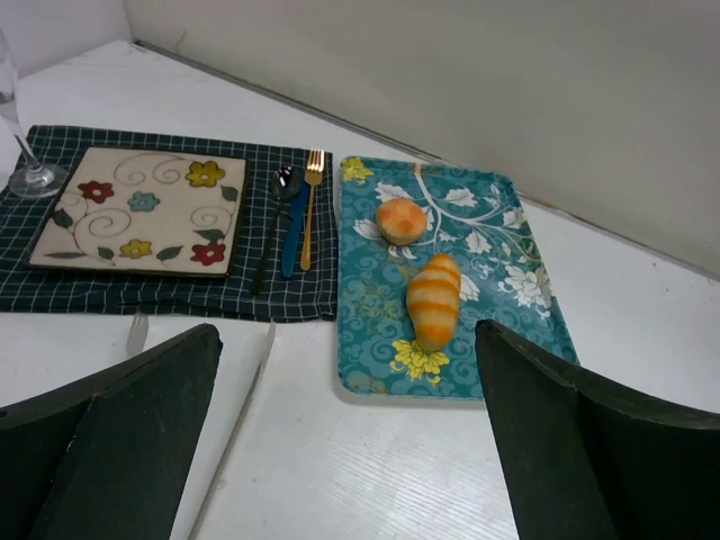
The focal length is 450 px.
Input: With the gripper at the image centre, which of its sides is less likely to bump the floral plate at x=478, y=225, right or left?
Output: left
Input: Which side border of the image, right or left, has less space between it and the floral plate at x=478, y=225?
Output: right
